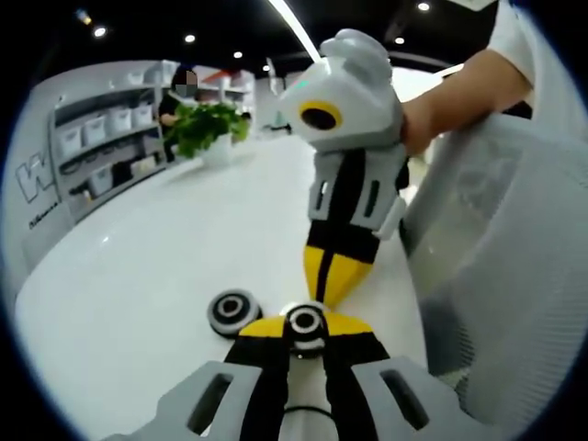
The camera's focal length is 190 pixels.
checking depth order, the wheel at x=305, y=322 or point x=293, y=277 nearer the camera? If something is missing from the image, reply "null". Answer: the wheel at x=305, y=322
